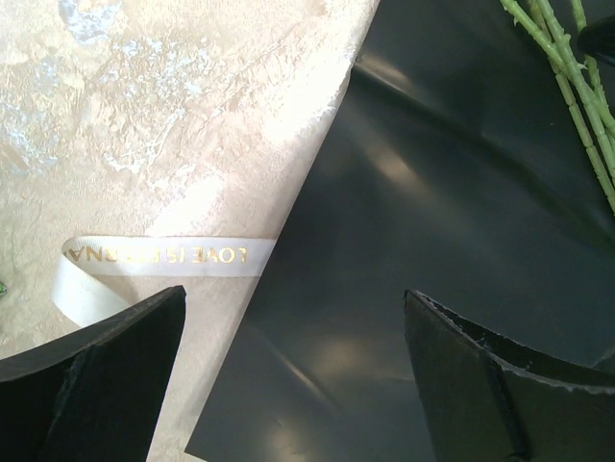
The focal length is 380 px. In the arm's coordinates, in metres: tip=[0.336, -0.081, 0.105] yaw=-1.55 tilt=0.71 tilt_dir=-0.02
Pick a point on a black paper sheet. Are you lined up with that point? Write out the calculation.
Black paper sheet: pixel (452, 188)
Where the gripper would land if lowered straight down: (293, 253)
Error right in the image ≈ 0.101 m
Error up in the image ≈ 0.042 m
Image right, in the arm's axes = (cos(yaw), sin(yaw)) = (cos(-1.55), sin(-1.55)) = (0.021, -1.000)
Image up, in the arm's axes = (-sin(yaw), cos(yaw)) = (1.000, 0.021)
Move = error right × image right + error up × image up = 0.101 × (0.021, -1.000) + 0.042 × (1.000, 0.021) = (0.044, -0.100) m
Target = tip + move = (0.336, -0.081) + (0.044, -0.100) = (0.380, -0.181) m
Distance to move = √(0.044² + (-0.100)²) = 0.109 m
Lined up (within 0.02 m)? 0.109 ≥ 0.02, so no
